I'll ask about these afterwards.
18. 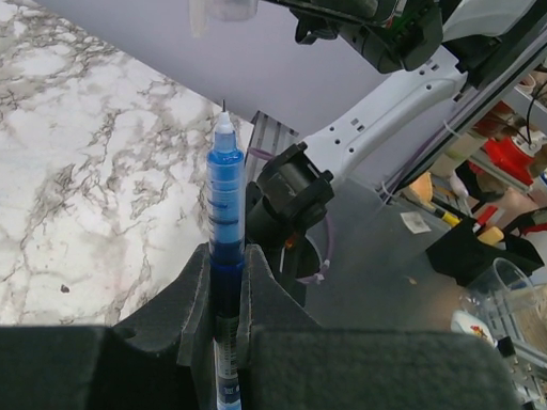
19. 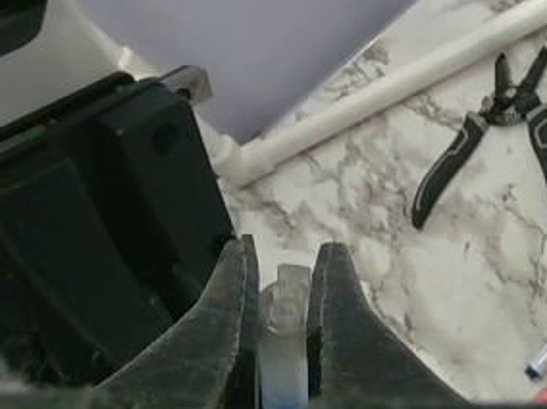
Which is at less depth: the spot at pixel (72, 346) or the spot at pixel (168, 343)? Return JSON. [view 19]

{"value": "spot at pixel (168, 343)"}

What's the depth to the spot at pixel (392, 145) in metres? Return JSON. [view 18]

{"value_m": 0.806}

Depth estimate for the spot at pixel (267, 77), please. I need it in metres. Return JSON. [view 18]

{"value_m": 0.754}

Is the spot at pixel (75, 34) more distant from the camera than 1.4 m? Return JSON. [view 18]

{"value": false}

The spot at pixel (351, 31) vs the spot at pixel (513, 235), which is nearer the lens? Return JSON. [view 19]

{"value": "spot at pixel (513, 235)"}

